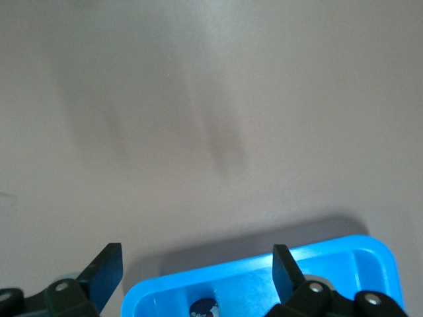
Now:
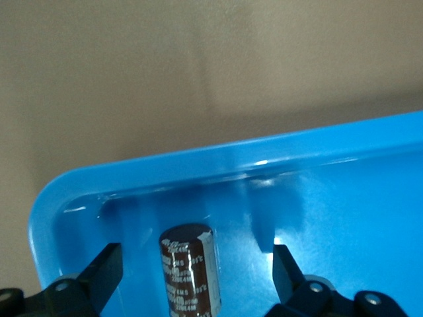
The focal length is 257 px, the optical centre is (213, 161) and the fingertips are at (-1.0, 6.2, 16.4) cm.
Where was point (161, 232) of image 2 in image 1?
[189, 306]
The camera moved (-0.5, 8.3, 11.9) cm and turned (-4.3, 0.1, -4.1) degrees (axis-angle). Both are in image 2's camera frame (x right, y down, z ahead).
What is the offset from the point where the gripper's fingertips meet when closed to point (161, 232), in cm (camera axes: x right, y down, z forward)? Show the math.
Match in image 1: (189, 306)
Lens distortion: small
Without the rotation = (189, 306) rotated by (4.3, -0.1, 4.1) degrees = (180, 280)
Shift in y = 280 − 232 = 48 px
Pixels from centre = 280 − 161 = 119 px
Depth = (focal length × move down − pixels from centre × move ahead) ÷ shift = (257 × 8.3 − 119 × 11.9) ÷ 48 = (2133.1 − 1416.1) ÷ 48 = 717 ÷ 48 = 14.9 cm
Right of the camera = (x − centre x) × depth ÷ focal length = (161 − 213) × 14.9 ÷ 257 = -3.0 cm
Down from the camera = (y − centre y) × depth ÷ focal length = (232 − 161) × 14.9 ÷ 257 = 4.1 cm
From the fingertips = (right, down, depth) − fingertips = (-3.0, 4.1, 14.9) − (-1.0, 6.2, 16.4) = (-2.0, -2.1, -1.5) cm
Would the fingertips close on that exact spot? no
